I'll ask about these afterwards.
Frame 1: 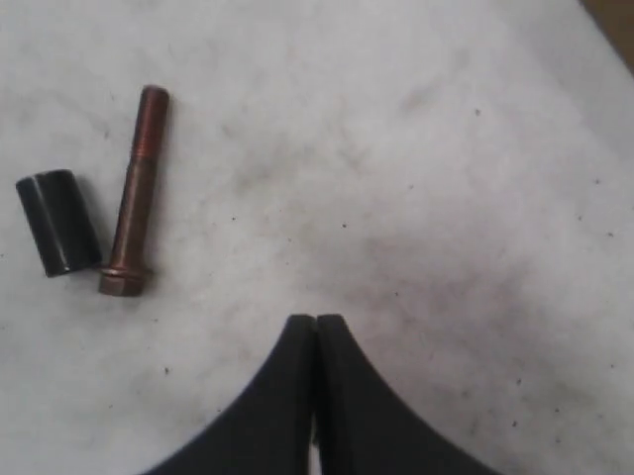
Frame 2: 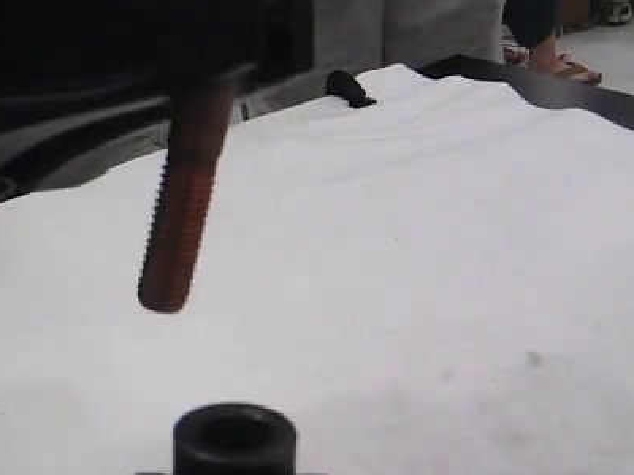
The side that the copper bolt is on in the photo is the left.
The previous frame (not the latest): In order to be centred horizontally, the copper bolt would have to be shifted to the right.
